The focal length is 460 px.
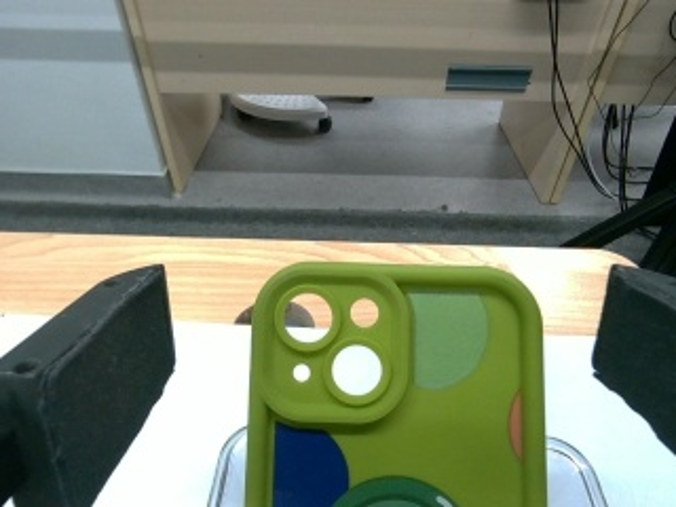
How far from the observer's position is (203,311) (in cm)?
28.5

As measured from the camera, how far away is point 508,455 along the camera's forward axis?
0.12 m

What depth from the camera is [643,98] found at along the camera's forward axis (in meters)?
1.20

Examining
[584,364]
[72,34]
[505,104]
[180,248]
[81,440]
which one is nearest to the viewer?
[81,440]

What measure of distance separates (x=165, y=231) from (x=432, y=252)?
1.18 m

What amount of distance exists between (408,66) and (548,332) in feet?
3.48

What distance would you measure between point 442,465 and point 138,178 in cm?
148.4

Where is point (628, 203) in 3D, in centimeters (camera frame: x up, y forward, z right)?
(15.3, 139.9, 89.6)

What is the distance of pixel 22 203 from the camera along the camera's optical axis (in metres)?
1.45

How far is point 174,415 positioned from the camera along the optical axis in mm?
212

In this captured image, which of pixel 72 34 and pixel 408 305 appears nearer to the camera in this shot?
pixel 408 305

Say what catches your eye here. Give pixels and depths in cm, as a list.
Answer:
- phone case (391, 402): 12.0 cm

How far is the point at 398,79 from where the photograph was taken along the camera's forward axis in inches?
47.65

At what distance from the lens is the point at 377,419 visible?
0.392ft

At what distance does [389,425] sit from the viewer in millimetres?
121

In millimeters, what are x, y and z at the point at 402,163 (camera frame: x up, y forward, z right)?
(323, 1649, 232)

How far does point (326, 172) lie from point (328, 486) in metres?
1.52
